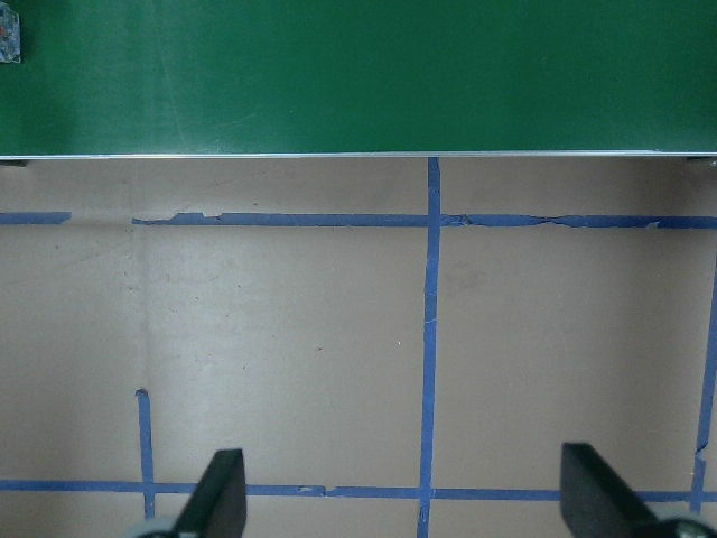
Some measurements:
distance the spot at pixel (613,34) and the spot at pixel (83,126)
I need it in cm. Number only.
35.6
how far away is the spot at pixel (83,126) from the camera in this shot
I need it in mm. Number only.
352
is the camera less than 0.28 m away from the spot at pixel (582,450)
Yes
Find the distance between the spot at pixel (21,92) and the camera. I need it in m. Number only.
0.350
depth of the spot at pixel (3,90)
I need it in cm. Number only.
35.0
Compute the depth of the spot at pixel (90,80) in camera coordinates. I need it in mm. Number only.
348
